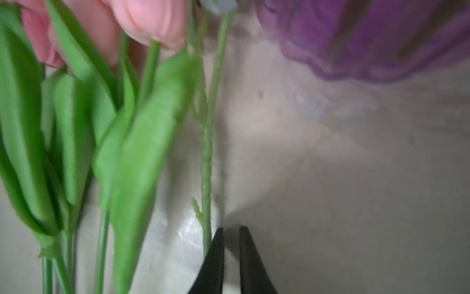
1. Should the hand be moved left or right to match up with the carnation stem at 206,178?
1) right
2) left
2
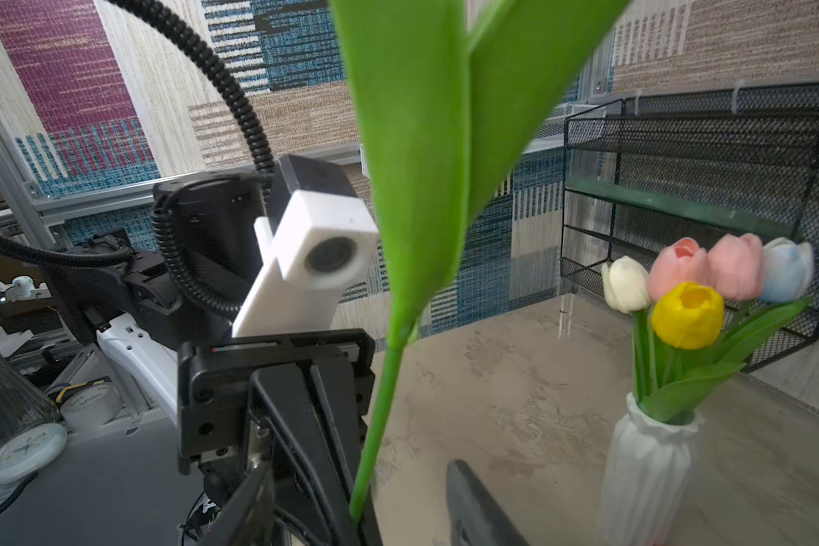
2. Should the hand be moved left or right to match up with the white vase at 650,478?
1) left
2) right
2
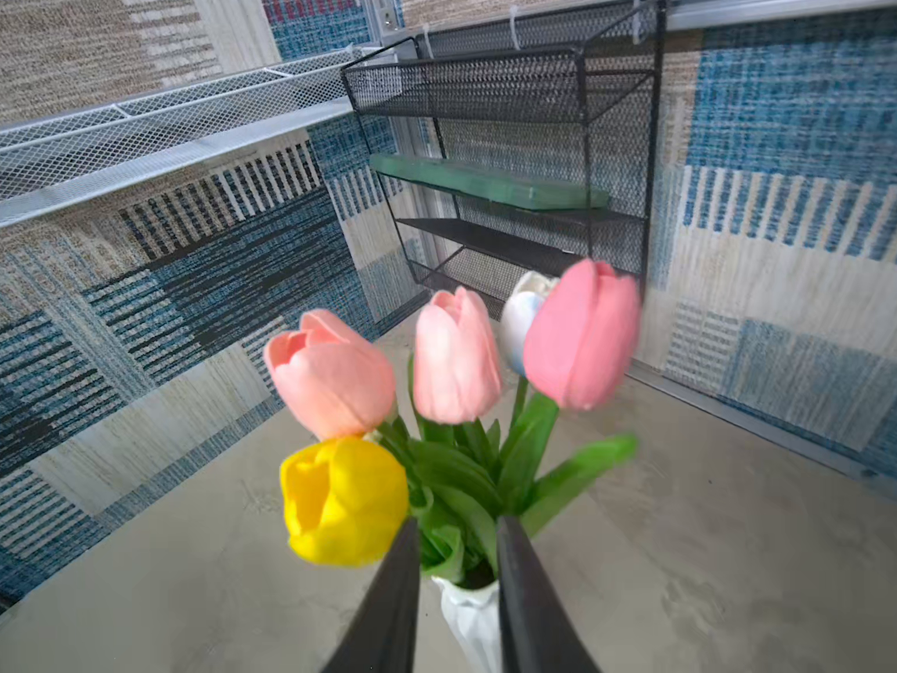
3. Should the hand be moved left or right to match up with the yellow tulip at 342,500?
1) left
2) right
1
